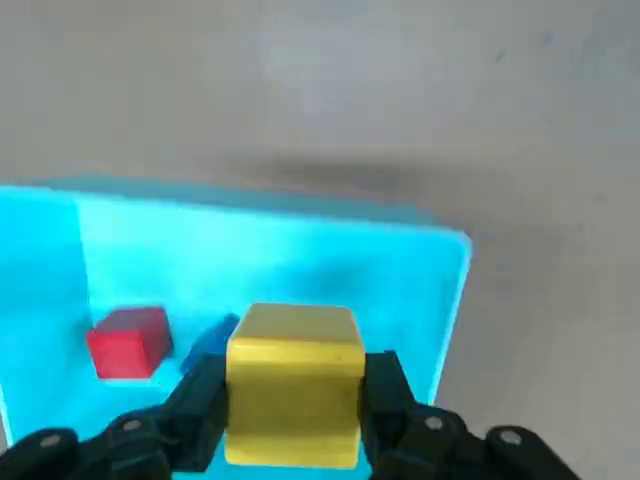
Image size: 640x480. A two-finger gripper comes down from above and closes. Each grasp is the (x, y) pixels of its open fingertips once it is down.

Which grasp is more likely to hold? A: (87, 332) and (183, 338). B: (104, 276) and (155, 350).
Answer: A

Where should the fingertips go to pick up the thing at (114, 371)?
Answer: [[132, 301], [157, 372]]

